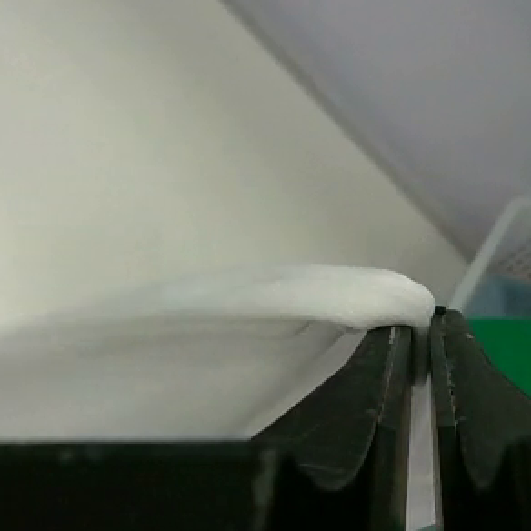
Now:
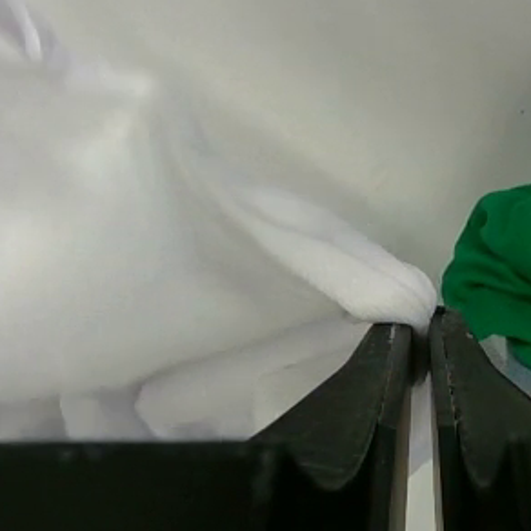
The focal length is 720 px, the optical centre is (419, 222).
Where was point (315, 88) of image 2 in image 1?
[247, 259]
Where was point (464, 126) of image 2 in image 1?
hidden
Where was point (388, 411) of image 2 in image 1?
on the gripper
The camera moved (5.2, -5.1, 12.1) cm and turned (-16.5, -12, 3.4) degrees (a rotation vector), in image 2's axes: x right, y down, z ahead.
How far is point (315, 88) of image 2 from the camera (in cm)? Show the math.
In image 1: (247, 259)
Lens distortion: small
Without the rotation = (247, 259) rotated by (16.5, 12, -3.4) degrees = (396, 55)
Shift in x = 396 − 315 = 81 px
Pixels from centre = 396 − 419 = -23 px
Depth = (focal length × move right − pixels from centre × move ahead) ÷ shift = (720 × 5.2 − (-23) × 12.1) ÷ 81 = (3744 − (-278.3)) ÷ 81 = 4022.3 ÷ 81 = 49.7 cm
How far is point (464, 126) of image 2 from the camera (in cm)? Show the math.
In image 1: hidden, so can't triangulate
Depth ≈ 54.5 cm
